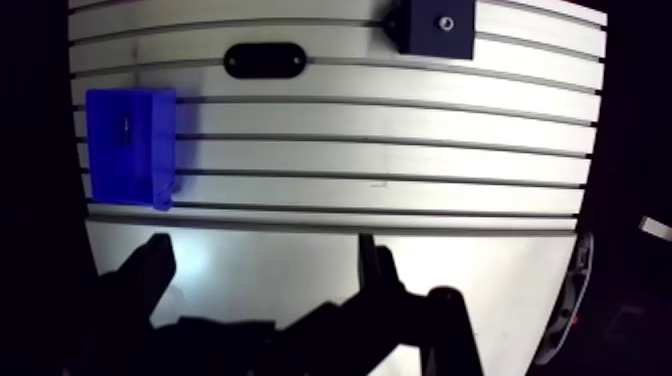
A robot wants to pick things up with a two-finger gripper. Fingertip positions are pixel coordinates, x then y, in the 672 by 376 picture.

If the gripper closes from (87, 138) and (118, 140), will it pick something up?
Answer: Yes

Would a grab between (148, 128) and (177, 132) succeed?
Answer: Yes

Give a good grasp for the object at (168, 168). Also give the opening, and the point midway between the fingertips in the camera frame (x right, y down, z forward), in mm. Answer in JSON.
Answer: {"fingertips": [[148, 163], [177, 176]], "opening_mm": 44, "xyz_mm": [-218, -37, 460]}

